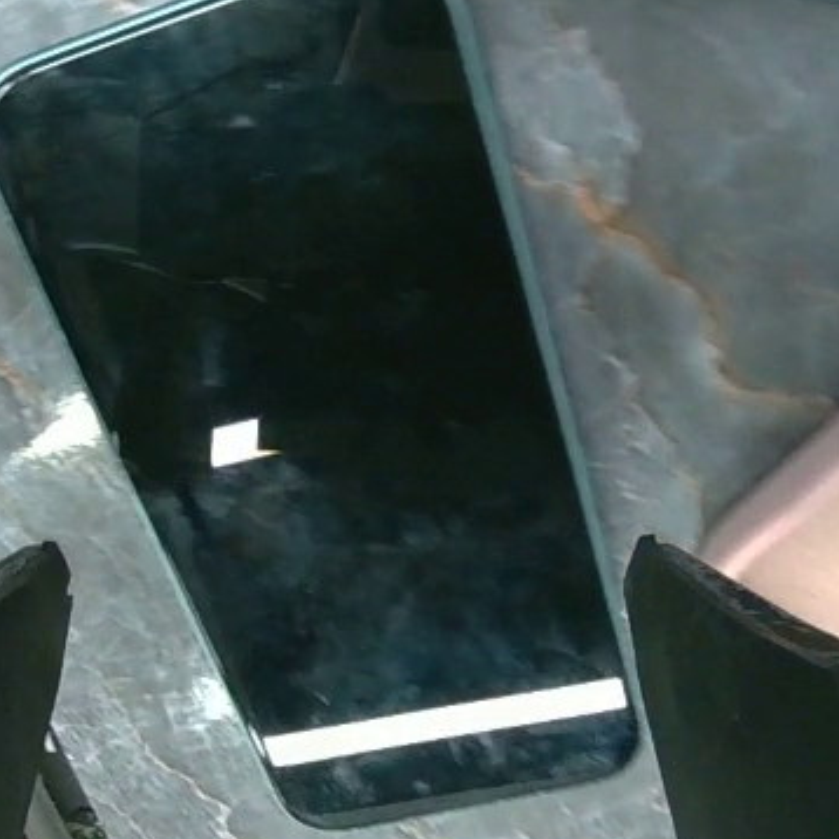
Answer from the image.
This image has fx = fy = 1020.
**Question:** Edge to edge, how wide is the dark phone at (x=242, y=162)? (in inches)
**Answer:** I'd say 2.7in.

